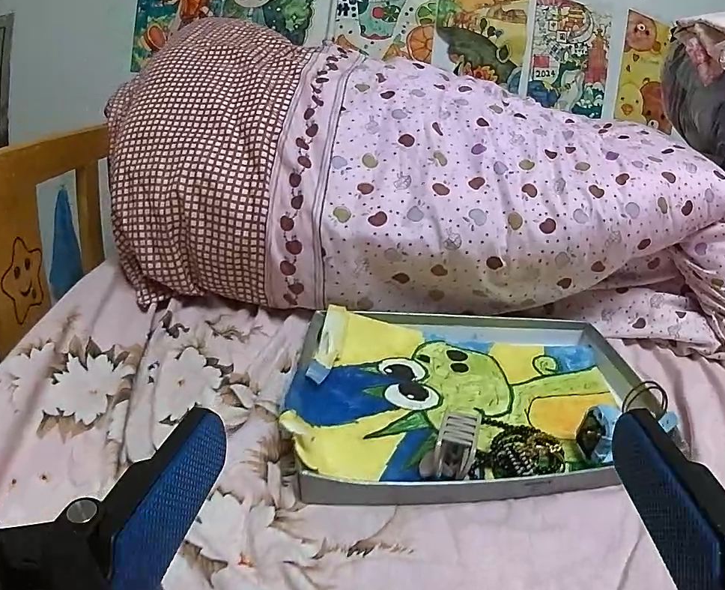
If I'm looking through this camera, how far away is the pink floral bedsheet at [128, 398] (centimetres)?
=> 37.0 centimetres
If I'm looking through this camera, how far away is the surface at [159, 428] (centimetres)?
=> 36.7 centimetres
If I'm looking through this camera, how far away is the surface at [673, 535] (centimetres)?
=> 6.6 centimetres
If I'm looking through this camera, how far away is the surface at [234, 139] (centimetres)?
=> 51.0 centimetres
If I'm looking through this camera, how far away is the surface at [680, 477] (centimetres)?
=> 7.0 centimetres
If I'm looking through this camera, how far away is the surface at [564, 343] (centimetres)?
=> 53.8 centimetres
